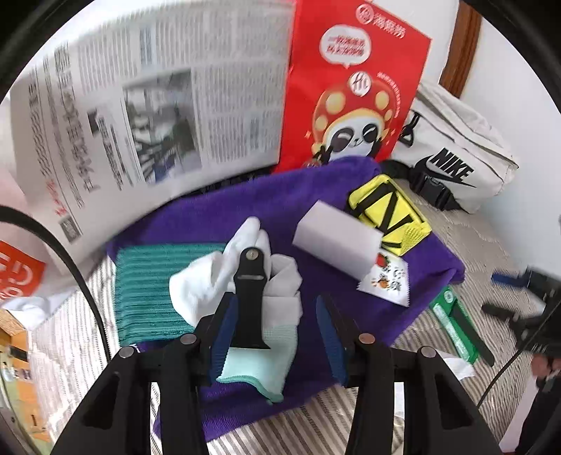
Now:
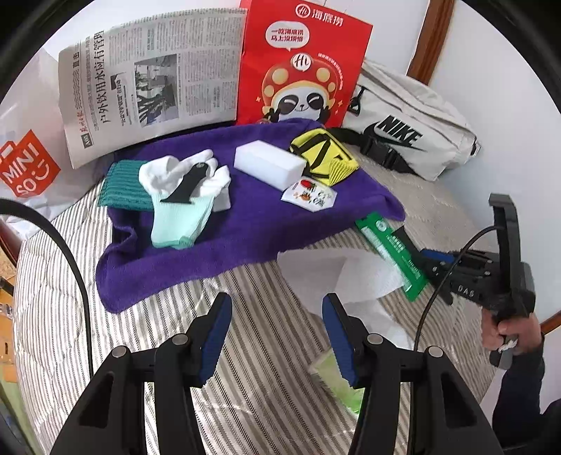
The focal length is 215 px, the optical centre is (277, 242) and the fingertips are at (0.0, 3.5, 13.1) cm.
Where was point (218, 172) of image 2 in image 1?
[280, 265]
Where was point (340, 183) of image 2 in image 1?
[410, 251]
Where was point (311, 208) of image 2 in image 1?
[391, 298]
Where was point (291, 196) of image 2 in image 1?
[369, 284]
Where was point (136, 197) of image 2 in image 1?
[175, 326]
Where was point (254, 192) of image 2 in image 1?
[322, 282]
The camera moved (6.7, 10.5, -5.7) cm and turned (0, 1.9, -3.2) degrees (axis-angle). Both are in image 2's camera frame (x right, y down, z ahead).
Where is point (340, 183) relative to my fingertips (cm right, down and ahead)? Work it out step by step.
Same point in image 1: (410, 251)
Lens distortion: large, but it has little effect on this depth
Without the rotation = (410, 251) rotated by (0, -1.9, 3.2) degrees = (400, 258)
Parallax in y = 258 - 183 = 75 px
Pixels from centre = 258 - 242 = 16 px
Depth = (focal length * move down - pixels from centre * move ahead) / parallax = (215 * 10.5 - 16 * (-5.7)) / 75 = (2257.5 - (-91.2)) / 75 = 2348.7 / 75 = 31.3 cm
Right of the camera ~ 9.7 cm
Down from the camera ~ -9.1 cm
From the fingertips = (right, down, depth) - fingertips = (9.7, -9.1, 31.3) - (0.0, 3.5, 13.1) = (9.7, -12.6, 18.2) cm
Between the fingers? no
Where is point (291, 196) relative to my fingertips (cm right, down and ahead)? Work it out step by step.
Same point in image 1: (369, 284)
Lens distortion: small
Without the rotation = (369, 284) rotated by (0, -1.9, 3.2) degrees = (358, 288)
Parallax in y = 288 - 196 = 92 px
Pixels from centre = 288 - 242 = 46 px
Depth = (focal length * move down - pixels from centre * move ahead) / parallax = (215 * 10.5 - 46 * (-5.7)) / 92 = (2257.5 - (-262.2)) / 92 = 2519.7 / 92 = 27.4 cm
Right of the camera ~ 1.9 cm
Down from the camera ~ -6.1 cm
From the fingertips = (right, down, depth) - fingertips = (1.9, -6.1, 27.4) - (0.0, 3.5, 13.1) = (1.9, -9.6, 14.3) cm
Between the fingers? no
